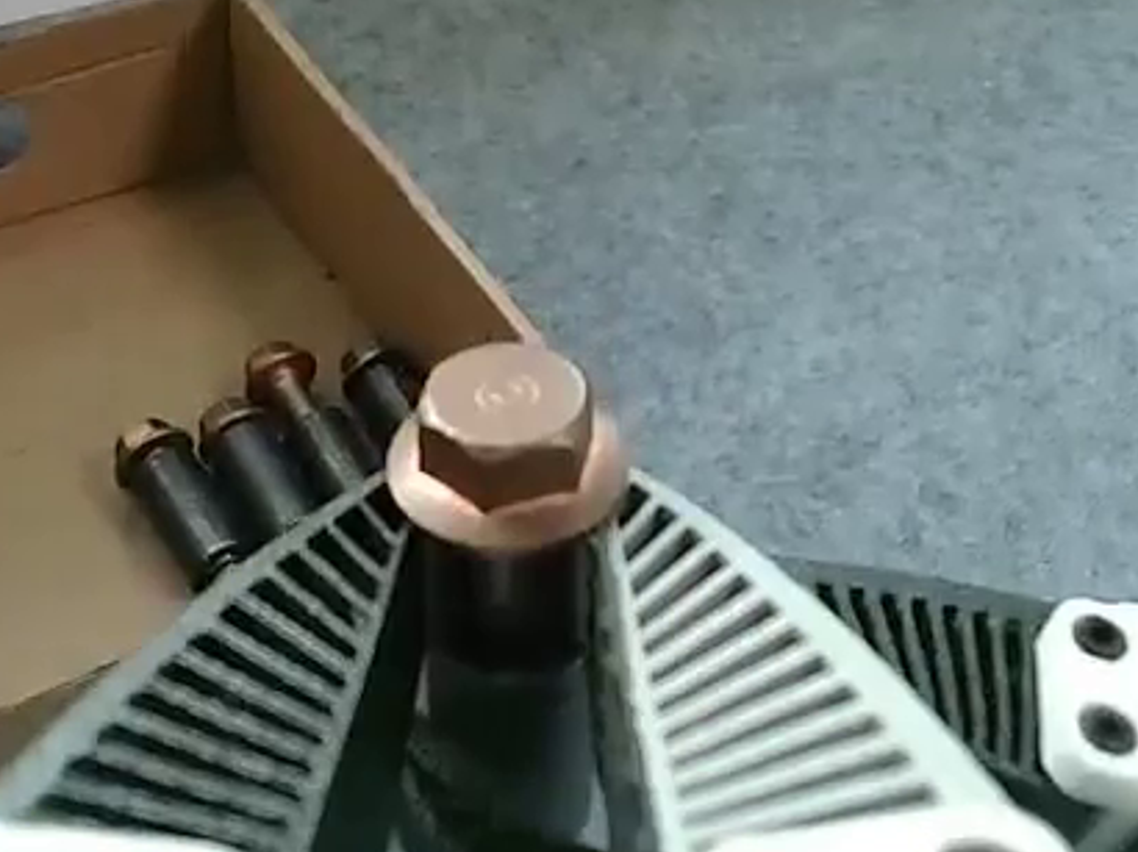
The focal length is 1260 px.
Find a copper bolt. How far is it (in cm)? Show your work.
Pixel: (506, 462)
Endpoints: (507, 345), (507, 550)
Size in pixels = 550 - 345 = 205 px
Real size ≈ 1.9 cm
Distance = focal length · real size / size in pixels = 1260 · 1.9 / 205 = 11.7 cm
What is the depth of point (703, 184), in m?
0.408
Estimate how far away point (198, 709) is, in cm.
9.1
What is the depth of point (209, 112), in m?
0.402
